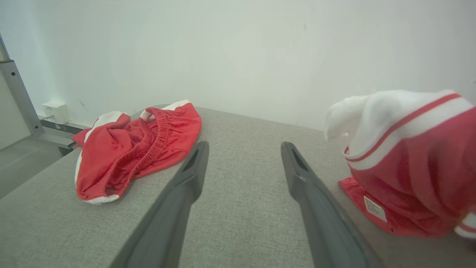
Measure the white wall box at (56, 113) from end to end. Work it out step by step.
True size ≈ 10.9 cm
Endpoints: (52, 100), (60, 123)
Apparent size = √((60 − 52)² + (123 − 100)²) = 24 px
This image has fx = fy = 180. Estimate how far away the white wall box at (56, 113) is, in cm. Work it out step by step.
Depth = focal length × true size / apparent size = 180 × 10.9 / 24 = 81.8 cm
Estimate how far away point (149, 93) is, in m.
0.706
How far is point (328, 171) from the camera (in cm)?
30.4
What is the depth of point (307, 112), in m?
0.636
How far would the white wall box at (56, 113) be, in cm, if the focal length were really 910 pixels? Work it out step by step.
Depth = focal length × true size / apparent size = 910 × 10.9 / 24 = 413.3 cm
